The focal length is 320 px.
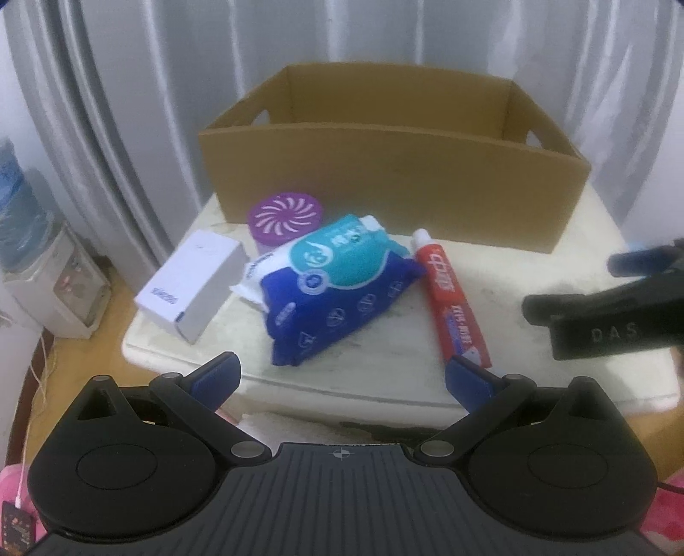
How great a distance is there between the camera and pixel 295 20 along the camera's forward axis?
46.8 centimetres

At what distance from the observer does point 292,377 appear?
25.7 centimetres

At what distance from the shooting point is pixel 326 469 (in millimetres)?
58

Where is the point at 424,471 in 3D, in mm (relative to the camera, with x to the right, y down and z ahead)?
(18, 36, 57)

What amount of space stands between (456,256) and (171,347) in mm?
309

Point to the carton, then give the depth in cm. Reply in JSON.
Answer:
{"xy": [393, 184], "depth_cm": 31.8}

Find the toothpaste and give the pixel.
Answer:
(451,304)

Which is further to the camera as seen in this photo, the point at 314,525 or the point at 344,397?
the point at 344,397

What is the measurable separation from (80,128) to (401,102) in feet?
2.46

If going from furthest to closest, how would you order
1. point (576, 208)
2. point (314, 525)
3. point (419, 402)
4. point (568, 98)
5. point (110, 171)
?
point (110, 171) → point (568, 98) → point (576, 208) → point (419, 402) → point (314, 525)

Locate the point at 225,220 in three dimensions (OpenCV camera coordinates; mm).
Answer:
(-138, -90, 387)

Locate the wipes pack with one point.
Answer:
(338, 282)

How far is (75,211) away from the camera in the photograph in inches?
31.30

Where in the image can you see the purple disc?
[285,216]

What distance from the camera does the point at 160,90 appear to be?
1.548ft

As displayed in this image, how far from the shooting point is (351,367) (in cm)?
25.8

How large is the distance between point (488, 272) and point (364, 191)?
15.8 cm

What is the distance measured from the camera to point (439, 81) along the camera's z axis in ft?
1.46

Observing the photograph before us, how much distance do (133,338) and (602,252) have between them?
1.948 feet

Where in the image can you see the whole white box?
(195,283)

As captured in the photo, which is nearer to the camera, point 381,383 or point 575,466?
point 575,466

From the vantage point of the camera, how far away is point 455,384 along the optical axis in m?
0.12
